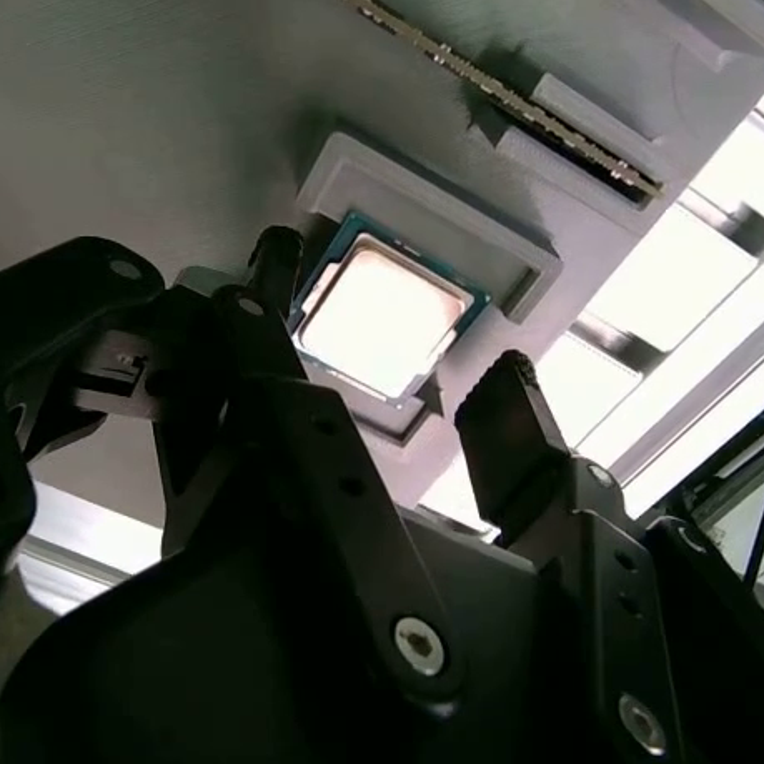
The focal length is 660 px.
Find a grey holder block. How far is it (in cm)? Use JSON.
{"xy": [506, 260], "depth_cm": 14.4}
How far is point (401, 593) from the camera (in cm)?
6.8
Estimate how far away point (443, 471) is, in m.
0.190
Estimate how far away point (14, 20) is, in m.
0.129
